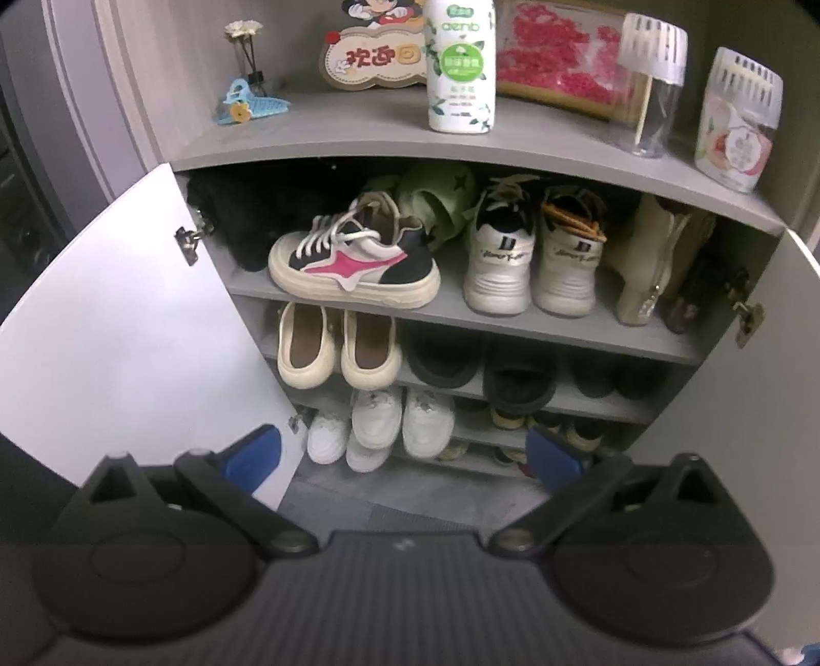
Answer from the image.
Would the pink-and-white sneaker at (363, 255) need a longer hook than the white bottle at (459, 30) to pull it in to the camera?
Answer: yes
If a function returns true when its first argument is nearer the camera, does `check(the white bottle at (459, 30), the pink-and-white sneaker at (363, 255))` return true?
Answer: yes
